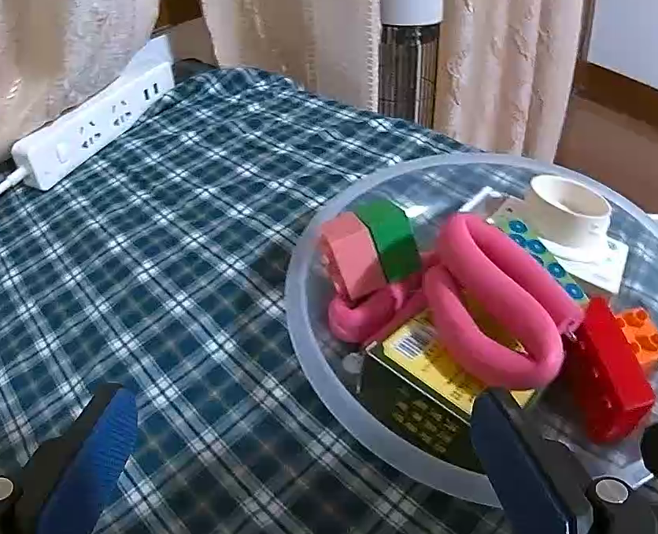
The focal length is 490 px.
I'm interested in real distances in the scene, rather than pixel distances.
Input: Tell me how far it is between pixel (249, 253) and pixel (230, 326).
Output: About 5.5 cm.
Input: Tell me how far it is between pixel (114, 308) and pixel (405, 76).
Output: About 53.2 cm.
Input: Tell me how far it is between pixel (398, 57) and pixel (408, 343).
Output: About 52.9 cm.
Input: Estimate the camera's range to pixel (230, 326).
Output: Roughly 25.0 cm.
